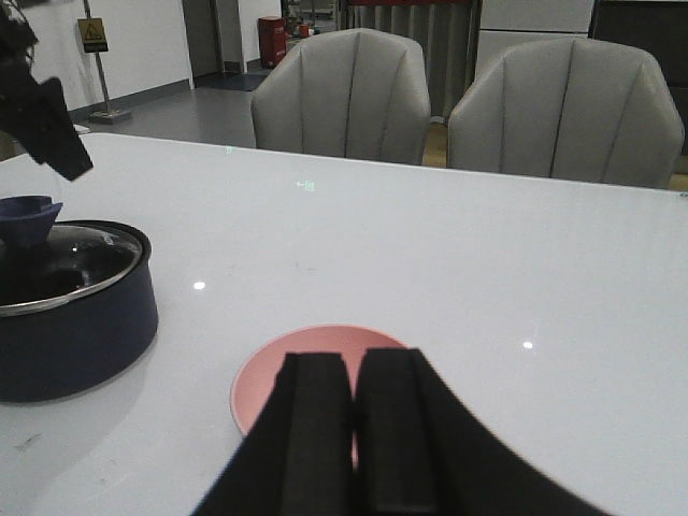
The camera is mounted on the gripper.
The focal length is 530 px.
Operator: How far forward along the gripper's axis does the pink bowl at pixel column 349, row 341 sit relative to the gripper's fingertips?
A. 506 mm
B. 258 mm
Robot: B
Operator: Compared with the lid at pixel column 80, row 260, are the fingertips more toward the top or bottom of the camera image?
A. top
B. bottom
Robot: B
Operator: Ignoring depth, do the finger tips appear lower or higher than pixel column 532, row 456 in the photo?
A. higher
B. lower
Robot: A
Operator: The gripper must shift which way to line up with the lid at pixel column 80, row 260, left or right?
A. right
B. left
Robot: B
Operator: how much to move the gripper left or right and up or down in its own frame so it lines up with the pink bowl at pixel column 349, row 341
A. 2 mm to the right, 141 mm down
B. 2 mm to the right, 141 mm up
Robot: A
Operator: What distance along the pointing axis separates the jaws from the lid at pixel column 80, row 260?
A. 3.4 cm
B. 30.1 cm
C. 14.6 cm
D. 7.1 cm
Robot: B
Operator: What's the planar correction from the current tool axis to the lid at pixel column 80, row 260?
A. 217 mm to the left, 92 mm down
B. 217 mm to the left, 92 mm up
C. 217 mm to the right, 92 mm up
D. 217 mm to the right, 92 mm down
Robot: A
